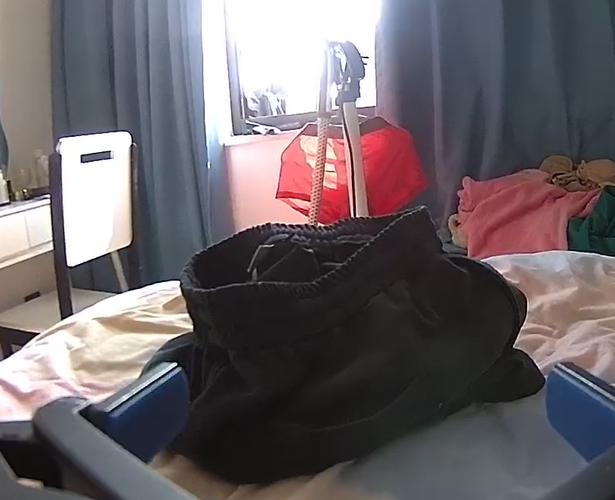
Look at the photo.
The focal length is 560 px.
Measured in 3D, the distance from the surface at <601, 22> to the surface at <387, 322> is 165 cm.
In the real scene, the surface at <235, 32> and the surface at <431, 423> are separated by 205 cm, point to point.
The z-distance from the camera to the surface at <347, 257> is 57 cm.
Along the optical axis, the surface at <601, 22> lies beyond the surface at <269, 436> by 118 cm.
The camera depth at the surface at <431, 423> is 46 cm.
The camera depth at the surface at <387, 322> is 47 cm.
